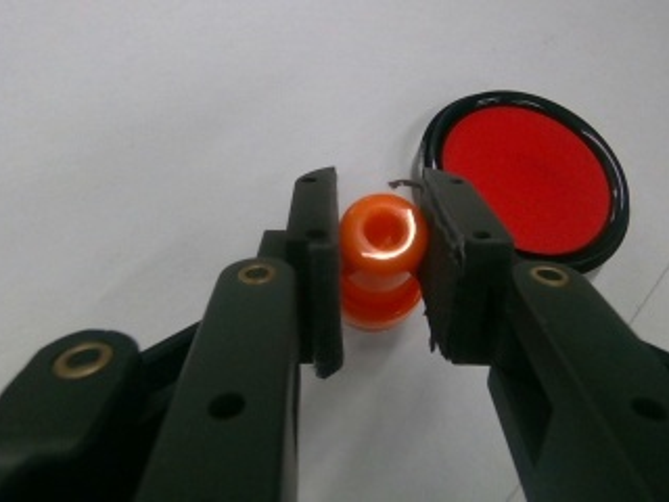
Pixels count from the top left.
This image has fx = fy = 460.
- please estimate depth for the spot at pixel (7, 74)
In inches, please. No need to be exact. Leave out the unit.
= 6
- Can the camera see the small orange stamp right now? Answer yes or no.
= yes
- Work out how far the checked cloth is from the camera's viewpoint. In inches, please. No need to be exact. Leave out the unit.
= checked cloth not found
